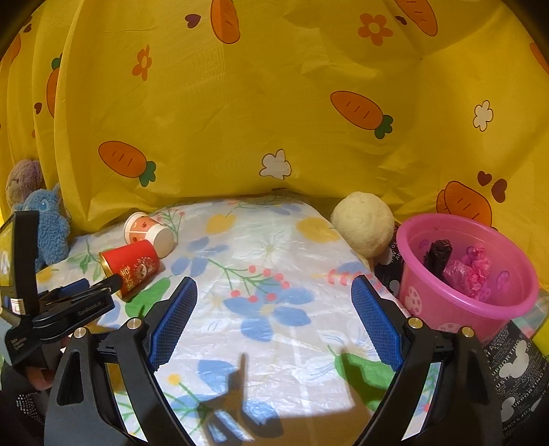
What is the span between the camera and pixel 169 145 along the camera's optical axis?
0.37 meters

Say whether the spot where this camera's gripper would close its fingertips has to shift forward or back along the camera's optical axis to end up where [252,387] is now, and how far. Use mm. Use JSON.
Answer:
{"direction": "forward", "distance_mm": 22}

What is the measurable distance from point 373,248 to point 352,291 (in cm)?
31.6

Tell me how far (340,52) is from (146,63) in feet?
1.37

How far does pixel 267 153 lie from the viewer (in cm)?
36.5

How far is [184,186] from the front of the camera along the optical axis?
1.393ft

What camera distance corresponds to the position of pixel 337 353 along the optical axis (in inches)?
6.96

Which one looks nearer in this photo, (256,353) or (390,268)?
(256,353)

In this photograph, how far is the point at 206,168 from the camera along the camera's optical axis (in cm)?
39.2

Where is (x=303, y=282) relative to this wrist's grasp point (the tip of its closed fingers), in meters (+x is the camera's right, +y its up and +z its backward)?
(0.040, -0.039, -0.141)

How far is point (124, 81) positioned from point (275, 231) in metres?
0.47

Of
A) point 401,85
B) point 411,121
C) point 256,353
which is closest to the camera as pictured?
point 256,353

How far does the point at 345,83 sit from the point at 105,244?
2.076 feet

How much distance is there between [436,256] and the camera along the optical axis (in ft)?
0.78

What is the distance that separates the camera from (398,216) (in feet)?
1.72

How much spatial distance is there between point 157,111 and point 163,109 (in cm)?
1.8

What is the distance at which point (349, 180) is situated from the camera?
482mm

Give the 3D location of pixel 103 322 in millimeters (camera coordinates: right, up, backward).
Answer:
(-232, -133, -197)

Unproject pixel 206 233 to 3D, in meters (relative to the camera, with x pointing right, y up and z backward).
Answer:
(-0.126, -0.016, -0.388)

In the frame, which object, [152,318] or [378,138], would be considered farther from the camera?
[378,138]

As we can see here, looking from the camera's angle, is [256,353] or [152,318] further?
[256,353]

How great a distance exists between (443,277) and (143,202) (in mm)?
627

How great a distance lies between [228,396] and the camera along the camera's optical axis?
0.14 m

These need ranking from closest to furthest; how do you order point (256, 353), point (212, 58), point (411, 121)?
point (256, 353)
point (212, 58)
point (411, 121)

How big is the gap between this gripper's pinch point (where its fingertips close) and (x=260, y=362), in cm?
10.9

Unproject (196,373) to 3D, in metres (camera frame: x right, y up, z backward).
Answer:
(-0.075, -0.146, -0.160)

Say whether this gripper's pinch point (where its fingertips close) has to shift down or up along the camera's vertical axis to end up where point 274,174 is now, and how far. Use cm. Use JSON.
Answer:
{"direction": "up", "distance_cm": 13.2}
